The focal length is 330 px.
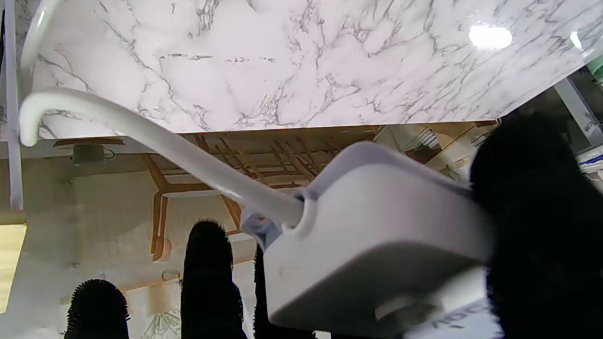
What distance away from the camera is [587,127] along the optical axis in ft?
6.330

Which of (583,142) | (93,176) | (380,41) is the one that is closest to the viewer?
(380,41)

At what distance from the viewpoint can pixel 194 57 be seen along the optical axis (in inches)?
12.97

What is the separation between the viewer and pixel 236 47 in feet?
1.103

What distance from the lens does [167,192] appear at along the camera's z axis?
2.156ft

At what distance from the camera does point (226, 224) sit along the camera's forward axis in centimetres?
65.4

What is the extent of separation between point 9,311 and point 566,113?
2.946m

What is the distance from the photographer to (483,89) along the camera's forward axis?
61.1 centimetres

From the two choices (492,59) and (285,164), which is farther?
(285,164)

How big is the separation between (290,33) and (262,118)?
15.3 centimetres

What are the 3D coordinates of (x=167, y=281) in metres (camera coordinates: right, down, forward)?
(-0.230, 0.193, 0.542)

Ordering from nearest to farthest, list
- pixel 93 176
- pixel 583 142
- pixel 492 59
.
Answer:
pixel 492 59 → pixel 93 176 → pixel 583 142

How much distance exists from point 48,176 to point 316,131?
2.254 feet

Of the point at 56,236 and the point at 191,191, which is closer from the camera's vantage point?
the point at 56,236

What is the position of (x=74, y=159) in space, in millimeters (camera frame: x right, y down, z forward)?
(-451, -19, 633)

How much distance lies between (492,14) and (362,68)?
6.55 inches

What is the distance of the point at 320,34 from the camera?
0.358 meters

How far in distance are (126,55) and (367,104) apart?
1.162 feet

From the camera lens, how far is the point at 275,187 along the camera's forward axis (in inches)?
30.16

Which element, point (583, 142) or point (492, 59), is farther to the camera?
point (583, 142)

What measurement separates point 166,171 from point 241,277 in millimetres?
286

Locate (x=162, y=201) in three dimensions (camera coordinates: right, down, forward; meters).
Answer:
(-0.277, 0.064, 0.639)

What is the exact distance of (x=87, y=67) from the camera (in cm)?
29.9
